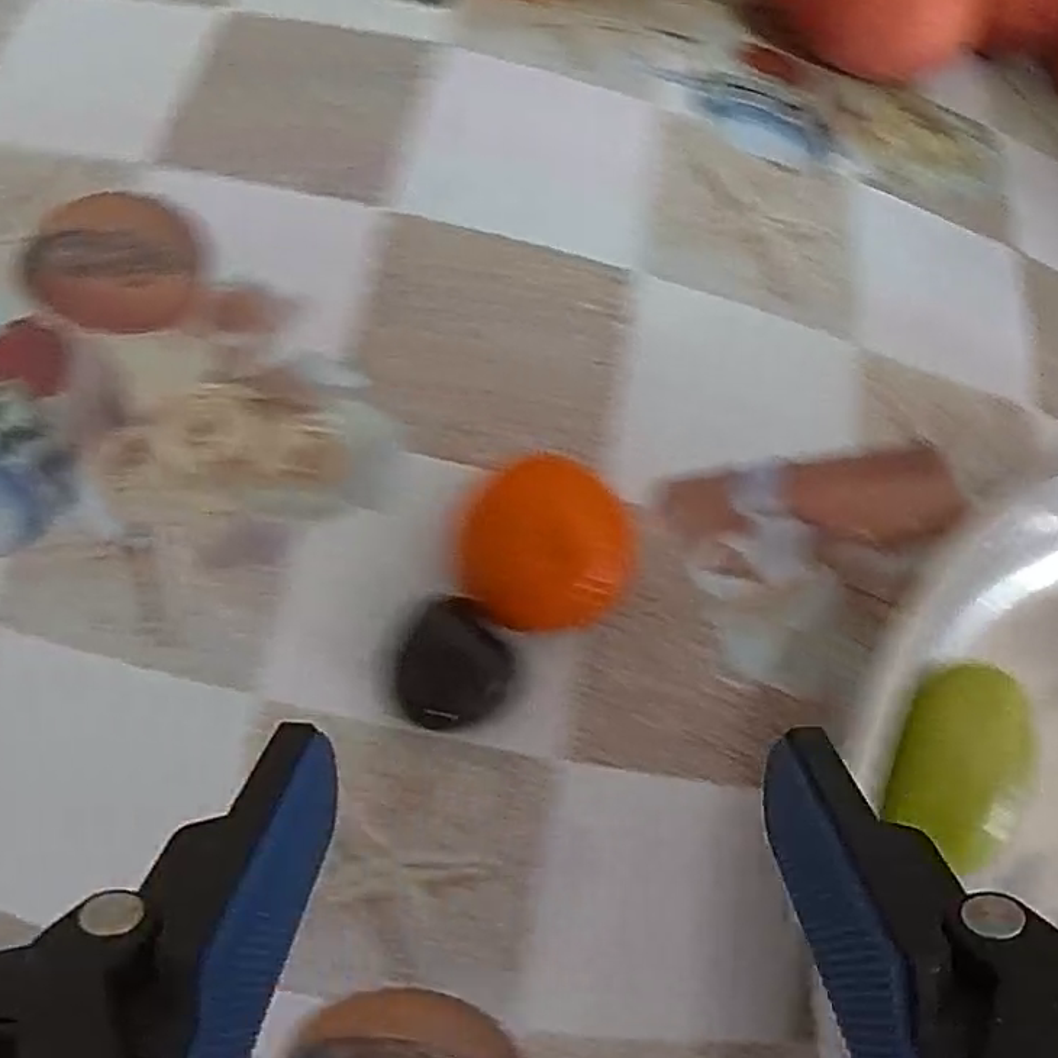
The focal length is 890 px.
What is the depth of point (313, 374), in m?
0.201
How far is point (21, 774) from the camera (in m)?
0.161
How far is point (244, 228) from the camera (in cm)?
20.7
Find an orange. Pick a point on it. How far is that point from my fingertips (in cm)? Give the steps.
Where the fingertips would meet: pixel (540, 736), depth ≈ 13.1 cm
Orange: pixel (545, 547), depth ≈ 17.0 cm
Forward = object depth - fingertip depth = 17.0 - 13.1 = 3.9 cm
Right of the fingertips ≈ 0.1 cm
Down from the fingertips ≈ -2.7 cm
Straight-line distance = √(forward² + right² + down²) = √(3.9² + 0.1² + (-2.7)²) = 4.7 cm
